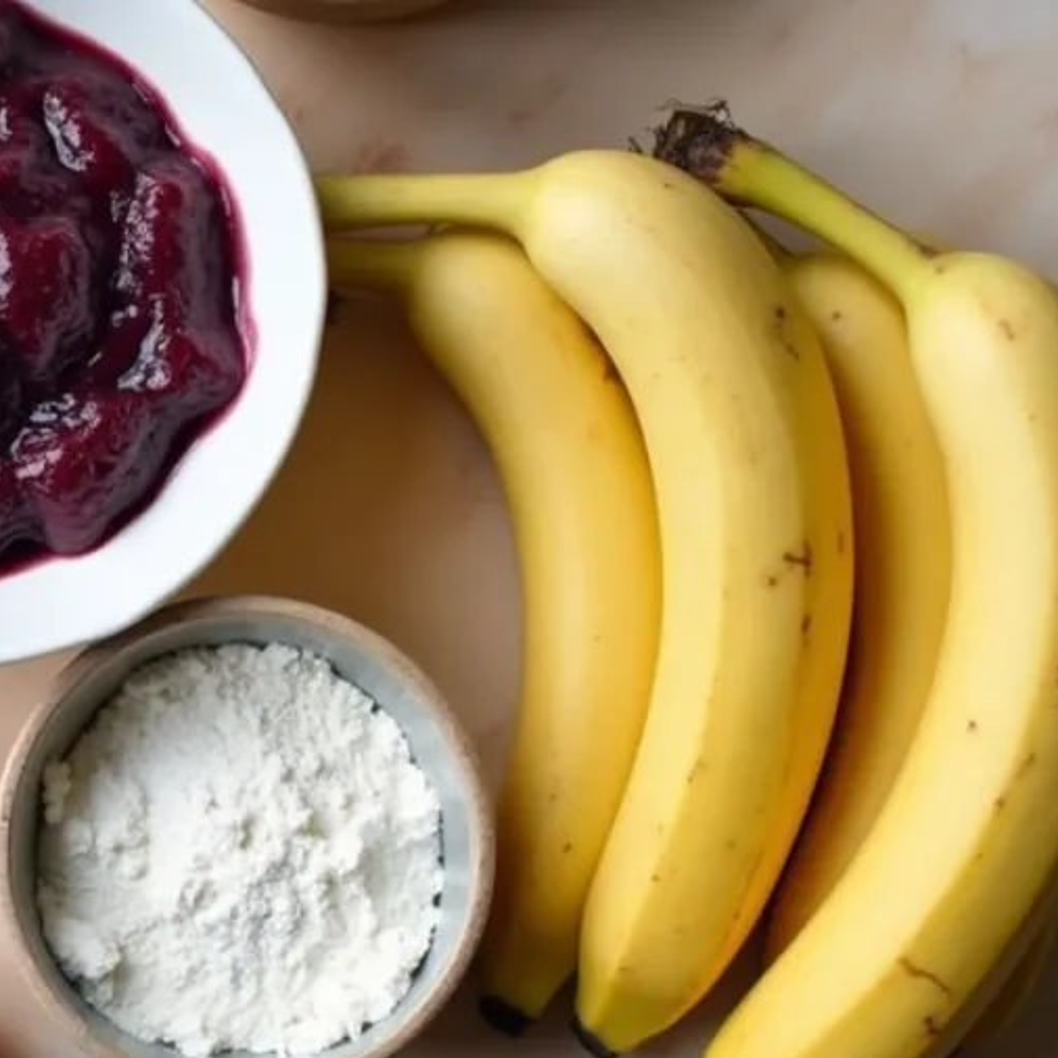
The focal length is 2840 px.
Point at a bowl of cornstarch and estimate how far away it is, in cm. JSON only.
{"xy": [241, 856], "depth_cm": 62.6}
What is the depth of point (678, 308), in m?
0.60
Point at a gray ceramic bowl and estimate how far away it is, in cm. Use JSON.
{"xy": [427, 749], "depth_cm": 63.6}
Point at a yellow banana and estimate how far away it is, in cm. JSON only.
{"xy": [711, 544], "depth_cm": 60.4}
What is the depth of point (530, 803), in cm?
64.5
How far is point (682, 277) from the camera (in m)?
0.60
